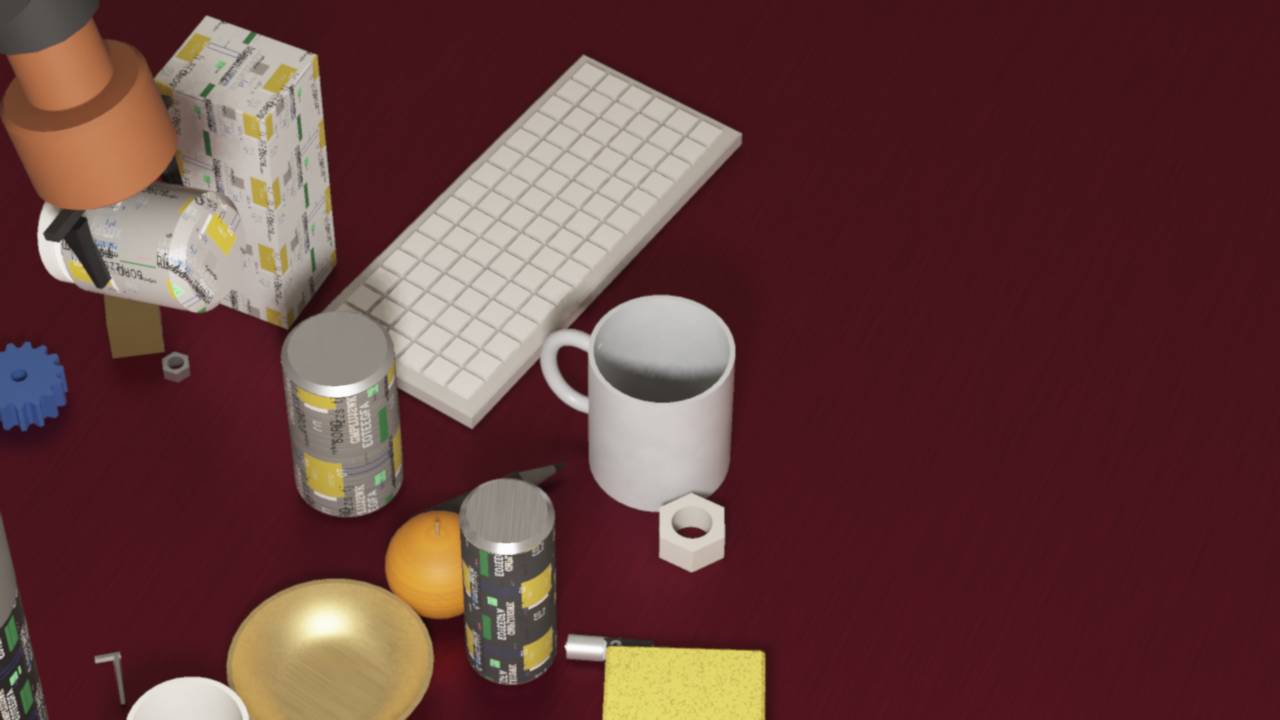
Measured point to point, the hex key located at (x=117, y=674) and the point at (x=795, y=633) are 0.4 metres apart.
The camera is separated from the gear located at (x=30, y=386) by 2.0 metres.
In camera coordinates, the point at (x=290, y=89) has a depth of 1.9 metres.
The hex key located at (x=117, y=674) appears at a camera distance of 1.9 metres.
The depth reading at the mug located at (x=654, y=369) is 2.0 metres.
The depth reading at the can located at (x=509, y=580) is 1.8 metres.
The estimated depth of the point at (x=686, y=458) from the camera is 1.9 metres.
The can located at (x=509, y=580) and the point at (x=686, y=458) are 0.2 metres apart.
